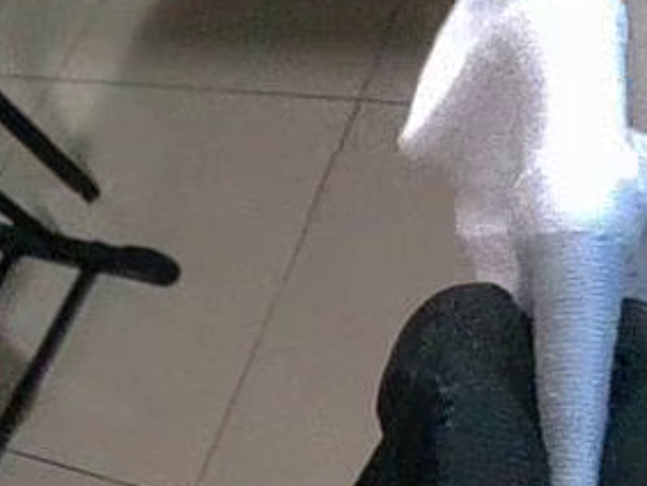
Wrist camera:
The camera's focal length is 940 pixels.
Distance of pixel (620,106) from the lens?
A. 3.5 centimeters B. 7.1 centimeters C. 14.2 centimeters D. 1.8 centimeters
B
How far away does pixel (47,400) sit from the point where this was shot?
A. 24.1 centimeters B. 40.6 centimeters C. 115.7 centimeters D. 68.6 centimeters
C
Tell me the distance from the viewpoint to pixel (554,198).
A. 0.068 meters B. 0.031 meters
A
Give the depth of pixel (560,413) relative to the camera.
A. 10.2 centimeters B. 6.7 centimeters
B
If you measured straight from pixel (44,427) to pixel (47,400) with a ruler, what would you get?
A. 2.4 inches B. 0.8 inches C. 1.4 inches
C
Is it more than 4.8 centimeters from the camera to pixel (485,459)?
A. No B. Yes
B
